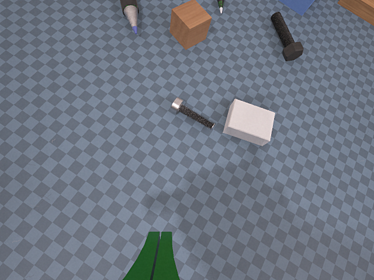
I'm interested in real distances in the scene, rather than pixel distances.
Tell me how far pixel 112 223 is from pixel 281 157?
0.533 feet

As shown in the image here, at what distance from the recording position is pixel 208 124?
0.205 m

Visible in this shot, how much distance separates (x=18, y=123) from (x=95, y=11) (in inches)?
5.56

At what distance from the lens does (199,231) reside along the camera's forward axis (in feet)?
0.599

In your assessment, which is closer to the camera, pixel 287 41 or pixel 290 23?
pixel 287 41

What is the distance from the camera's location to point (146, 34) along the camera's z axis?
240mm

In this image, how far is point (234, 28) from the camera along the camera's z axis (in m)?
0.261

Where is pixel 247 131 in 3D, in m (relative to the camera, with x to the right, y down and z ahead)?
(0.054, -0.008, 0.201)

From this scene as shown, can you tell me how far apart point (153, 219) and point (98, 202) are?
0.046 m

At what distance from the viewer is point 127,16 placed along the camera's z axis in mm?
230

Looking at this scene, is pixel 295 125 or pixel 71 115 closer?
pixel 71 115

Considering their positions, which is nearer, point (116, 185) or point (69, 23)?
point (116, 185)

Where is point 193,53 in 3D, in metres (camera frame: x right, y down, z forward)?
(0.007, -0.093, 0.241)

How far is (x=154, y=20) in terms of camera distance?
248 millimetres

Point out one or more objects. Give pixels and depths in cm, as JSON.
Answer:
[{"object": "block", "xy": [250, 122], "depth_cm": 20.4}, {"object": "bolt", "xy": [187, 112], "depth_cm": 20.5}]

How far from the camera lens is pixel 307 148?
22.3cm

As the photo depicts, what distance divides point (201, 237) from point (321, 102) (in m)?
0.192

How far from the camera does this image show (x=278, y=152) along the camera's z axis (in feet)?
0.712
